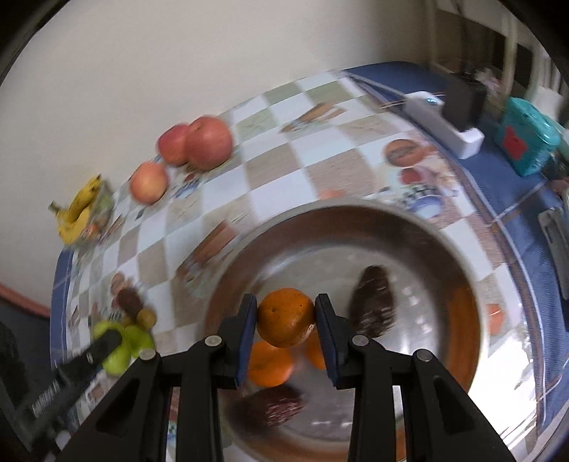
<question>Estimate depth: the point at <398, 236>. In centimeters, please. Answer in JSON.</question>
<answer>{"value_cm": 16.1}</answer>
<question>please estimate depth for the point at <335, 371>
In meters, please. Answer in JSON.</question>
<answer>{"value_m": 0.067}</answer>
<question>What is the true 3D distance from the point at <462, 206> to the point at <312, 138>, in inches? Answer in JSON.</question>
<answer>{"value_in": 7.6}</answer>
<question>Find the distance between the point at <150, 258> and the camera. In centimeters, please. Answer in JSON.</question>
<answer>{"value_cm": 26.4}</answer>
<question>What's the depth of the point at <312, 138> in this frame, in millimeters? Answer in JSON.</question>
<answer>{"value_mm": 249}</answer>
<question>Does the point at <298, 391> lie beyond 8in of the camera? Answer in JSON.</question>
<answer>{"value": false}</answer>
